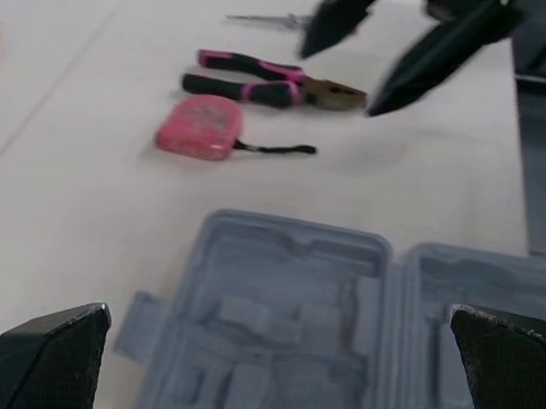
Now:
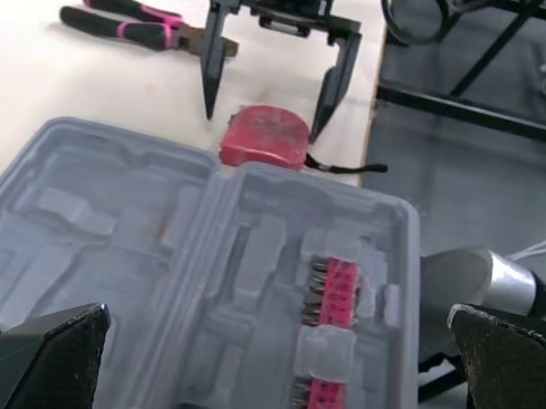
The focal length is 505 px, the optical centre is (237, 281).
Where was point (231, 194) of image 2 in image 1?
[412, 284]
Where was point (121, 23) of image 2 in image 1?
[245, 86]
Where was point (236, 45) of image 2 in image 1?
[364, 95]
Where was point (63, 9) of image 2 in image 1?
[185, 78]
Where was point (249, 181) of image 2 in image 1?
[425, 265]
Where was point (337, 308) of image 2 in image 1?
out of view
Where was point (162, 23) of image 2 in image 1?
[286, 81]
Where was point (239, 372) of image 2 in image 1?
out of view
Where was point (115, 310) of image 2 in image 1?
out of view
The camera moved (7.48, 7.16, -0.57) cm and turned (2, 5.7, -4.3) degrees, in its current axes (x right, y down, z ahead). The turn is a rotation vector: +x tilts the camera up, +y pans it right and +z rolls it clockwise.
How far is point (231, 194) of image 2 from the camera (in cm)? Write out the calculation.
In image 1: (412, 284)
Lens distortion: small
Corrected for the turn = (412, 284) rotated by (-2, -5.7, 4.3) degrees = (356, 312)
Disparity in x = 356 − 231 = 125 px
Pixels from centre = 356 − 237 = 119 px
Depth = (focal length × move right − pixels from centre × move ahead) / disparity = (505 × 7.48 − 119 × (-0.57)) / 125 = (3777.4 − (-67.83)) / 125 = 3845.23 / 125 = 30.8 cm
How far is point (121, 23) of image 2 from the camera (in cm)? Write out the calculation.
In image 1: (245, 86)
Lens distortion: small
Corrected for the turn = (245, 86) rotated by (-2, -5.7, 4.3) degrees = (209, 105)
Disparity in x = 209 − 121 = 88 px
Pixels from centre = 209 − 237 = -28 px
Depth = (focal length × move right − pixels from centre × move ahead) / disparity = (505 × 7.48 − (-28) × (-0.57)) / 88 = (3777.4 − 15.96) / 88 = 3761.44 / 88 = 42.7 cm
